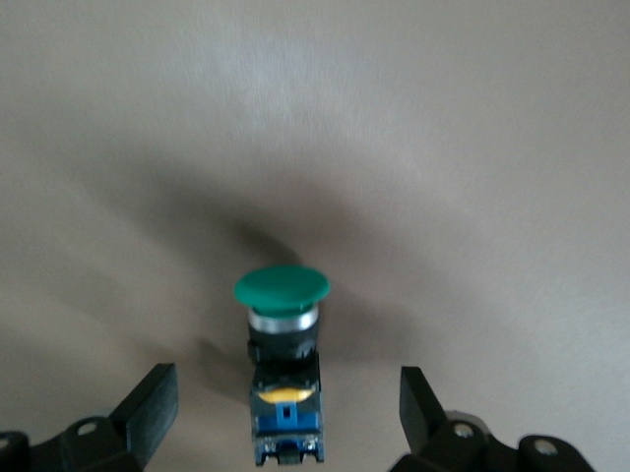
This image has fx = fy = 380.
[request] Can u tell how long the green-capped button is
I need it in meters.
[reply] Roughly 0.037 m at its longest.
